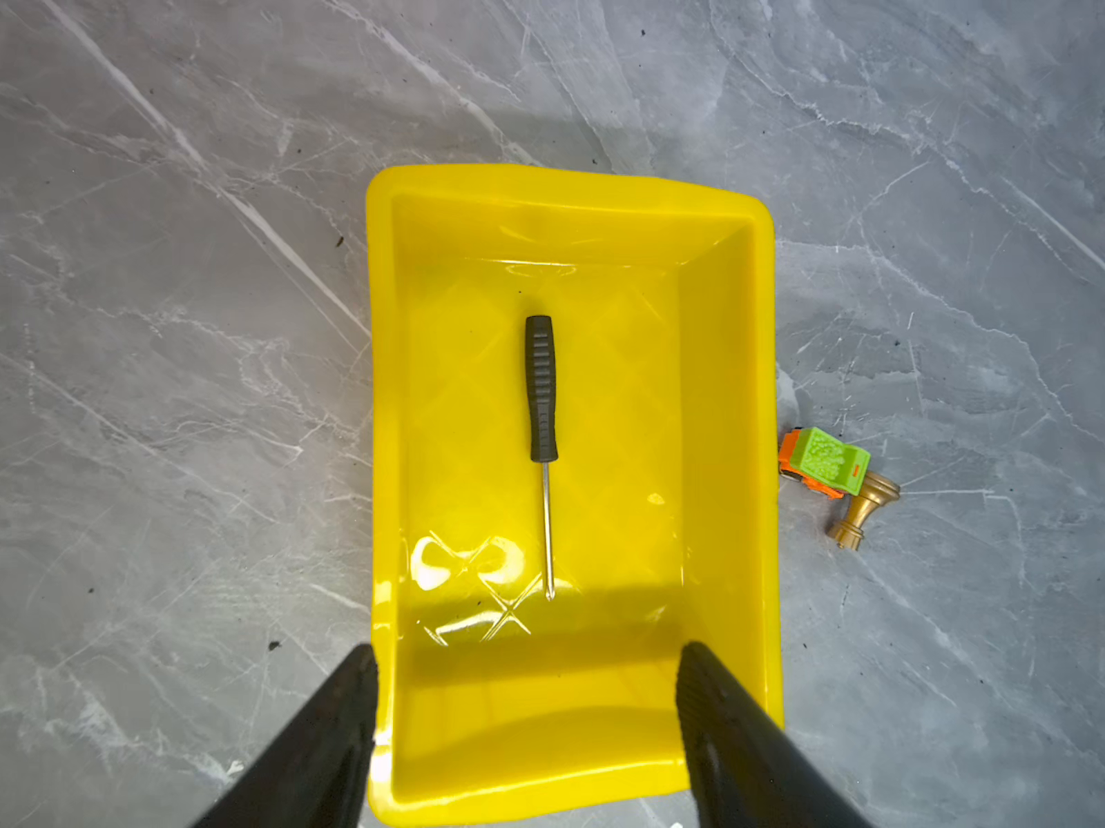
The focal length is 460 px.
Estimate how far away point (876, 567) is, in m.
0.308
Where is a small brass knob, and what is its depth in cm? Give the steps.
Location: (881, 490)
Opposite edges: (841, 547), (887, 479)
Size in pixels = √((887 − 841)² + (547 − 479)²) = 82 px
Actual size ≈ 4.7 cm
Distance from the camera = focal length × actual size ÷ size in pixels = 460 × 4.7 ÷ 82 = 26.4 cm
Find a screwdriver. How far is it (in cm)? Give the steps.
Location: (541, 355)
Opposite edges: (538, 315), (549, 600)
Size in pixels = √((549 − 538)² + (600 − 315)²) = 285 px
Actual size ≈ 14.9 cm
Distance from the camera = focal length × actual size ÷ size in pixels = 460 × 14.9 ÷ 285 = 24.0 cm
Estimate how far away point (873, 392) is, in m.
0.310
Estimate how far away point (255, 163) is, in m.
0.243
